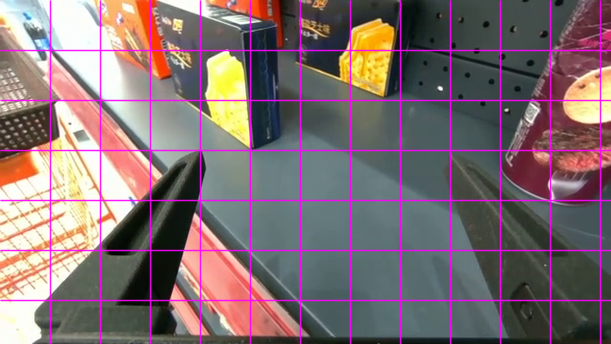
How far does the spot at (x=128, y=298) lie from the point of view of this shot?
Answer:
About 0.066 meters.
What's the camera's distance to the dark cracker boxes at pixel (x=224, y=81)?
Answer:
It's about 0.272 meters away.
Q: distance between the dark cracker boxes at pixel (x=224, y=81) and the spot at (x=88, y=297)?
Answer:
I get 0.235 meters.
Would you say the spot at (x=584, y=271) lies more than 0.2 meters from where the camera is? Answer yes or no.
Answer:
No.
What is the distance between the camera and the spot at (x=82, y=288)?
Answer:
I'd estimate 0.065 meters.
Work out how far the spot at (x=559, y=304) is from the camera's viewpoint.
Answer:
About 0.066 meters.
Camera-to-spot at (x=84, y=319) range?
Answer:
Depth: 0.058 meters.
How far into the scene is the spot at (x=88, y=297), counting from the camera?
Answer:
Around 0.064 meters.
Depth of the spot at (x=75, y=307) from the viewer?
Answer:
0.062 meters or so.
